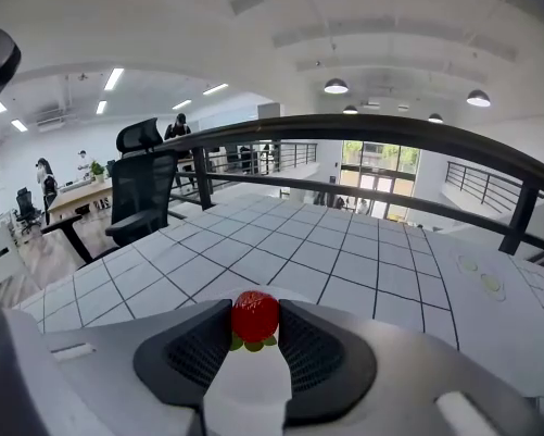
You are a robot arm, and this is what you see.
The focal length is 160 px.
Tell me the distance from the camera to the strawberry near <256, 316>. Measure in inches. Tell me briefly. The scene depth at the strawberry near <256, 316> is 3.6 inches.
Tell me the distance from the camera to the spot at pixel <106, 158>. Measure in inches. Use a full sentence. The scene depth at the spot at pixel <106, 158> is 159.3 inches.
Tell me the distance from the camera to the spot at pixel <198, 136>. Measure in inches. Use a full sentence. The scene depth at the spot at pixel <198, 136> is 28.6 inches.
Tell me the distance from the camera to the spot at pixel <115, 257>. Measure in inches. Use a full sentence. The scene depth at the spot at pixel <115, 257> is 9.1 inches.
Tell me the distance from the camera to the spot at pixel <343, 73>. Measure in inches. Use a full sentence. The scene depth at the spot at pixel <343, 73> is 152.3 inches.
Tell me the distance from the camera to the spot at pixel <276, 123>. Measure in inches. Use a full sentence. The scene depth at the spot at pixel <276, 123> is 20.7 inches.
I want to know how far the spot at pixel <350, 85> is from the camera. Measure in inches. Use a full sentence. In this image, the depth of the spot at pixel <350, 85> is roughly 171.3 inches.
